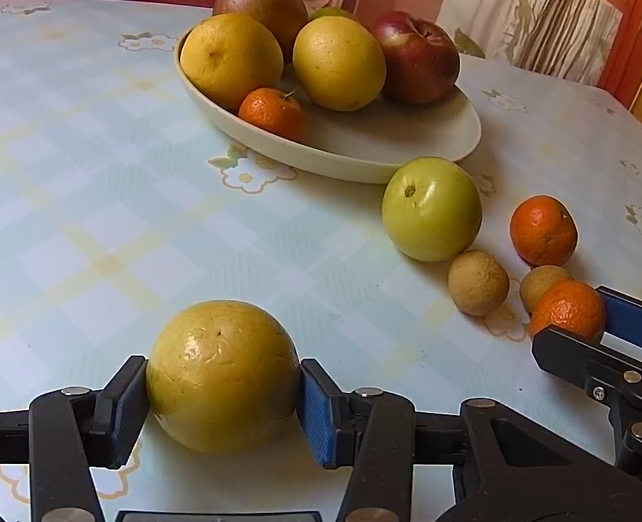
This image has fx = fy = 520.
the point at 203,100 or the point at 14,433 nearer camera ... The point at 14,433
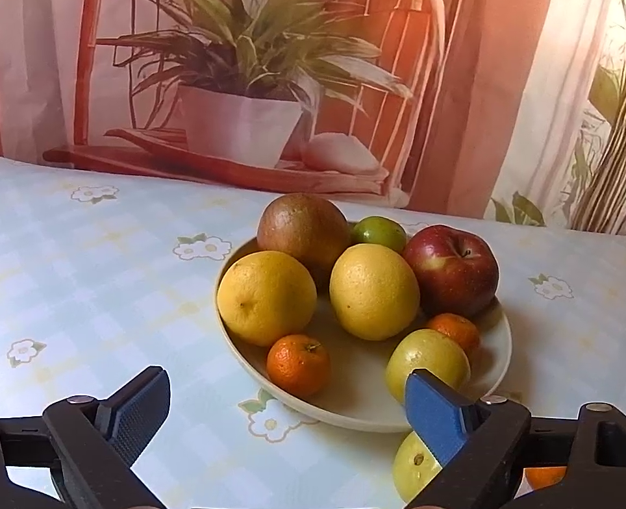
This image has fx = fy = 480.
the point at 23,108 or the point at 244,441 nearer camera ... The point at 244,441
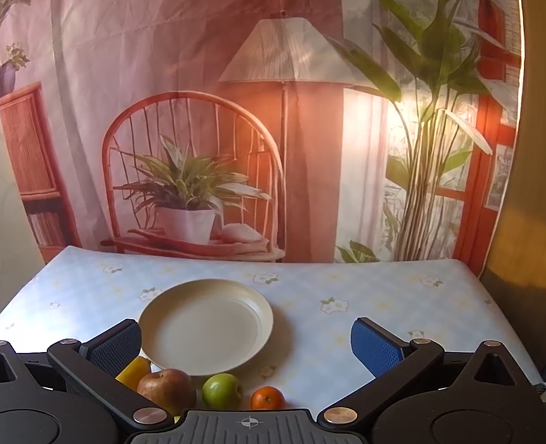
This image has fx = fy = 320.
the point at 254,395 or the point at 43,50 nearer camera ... The point at 254,395
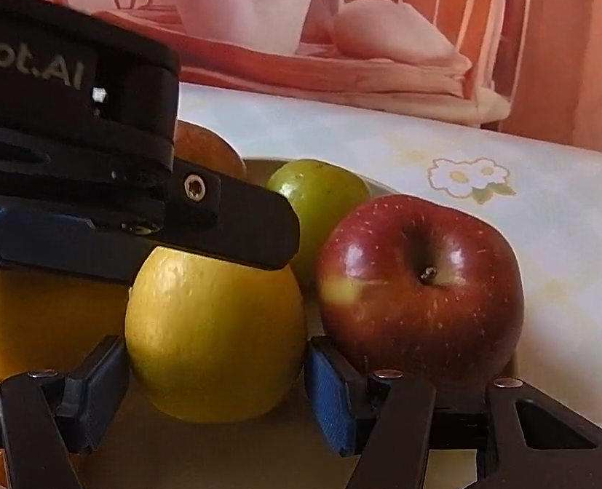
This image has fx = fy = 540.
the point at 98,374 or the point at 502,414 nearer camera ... The point at 502,414
